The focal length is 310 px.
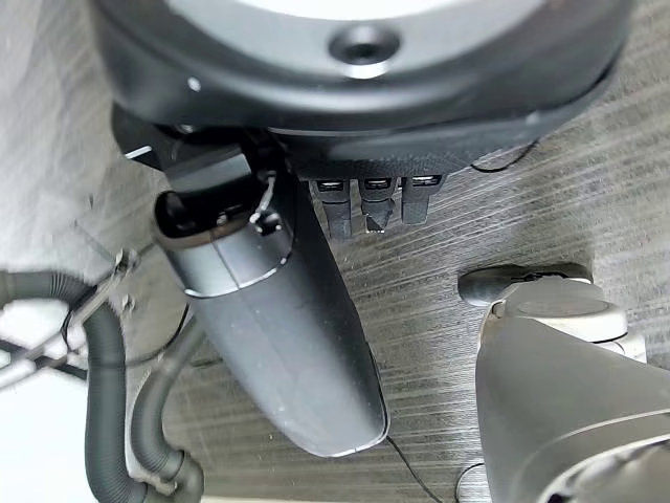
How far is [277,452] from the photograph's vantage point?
0.86 m

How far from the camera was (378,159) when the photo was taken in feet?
0.25

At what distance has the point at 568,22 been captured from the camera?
0.05 meters

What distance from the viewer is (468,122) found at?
6.1cm

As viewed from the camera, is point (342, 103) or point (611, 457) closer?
point (342, 103)

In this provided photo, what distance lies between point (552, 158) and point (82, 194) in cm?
123.6

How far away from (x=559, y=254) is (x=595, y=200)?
97 mm

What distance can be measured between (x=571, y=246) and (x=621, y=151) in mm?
159

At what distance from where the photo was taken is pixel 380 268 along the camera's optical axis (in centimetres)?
66.2

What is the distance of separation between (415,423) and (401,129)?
2.465ft

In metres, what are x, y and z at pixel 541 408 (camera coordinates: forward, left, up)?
(0.201, -0.132, -0.092)

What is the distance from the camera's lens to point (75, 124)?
961 millimetres

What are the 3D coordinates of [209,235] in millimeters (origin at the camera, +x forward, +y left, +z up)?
(66, 26, 6)

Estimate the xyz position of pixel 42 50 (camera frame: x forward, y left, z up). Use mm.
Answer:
(974, 901, 658)

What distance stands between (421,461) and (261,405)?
2.491 feet

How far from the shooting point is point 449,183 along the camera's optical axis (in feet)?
1.92

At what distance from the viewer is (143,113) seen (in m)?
0.06

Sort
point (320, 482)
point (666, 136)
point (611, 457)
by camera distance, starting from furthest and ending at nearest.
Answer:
point (320, 482)
point (666, 136)
point (611, 457)

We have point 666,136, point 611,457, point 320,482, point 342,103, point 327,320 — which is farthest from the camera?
point 320,482

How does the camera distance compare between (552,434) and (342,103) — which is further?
(552,434)

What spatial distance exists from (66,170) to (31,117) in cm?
23.9

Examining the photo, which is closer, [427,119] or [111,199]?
[427,119]

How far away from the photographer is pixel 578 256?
0.53 meters
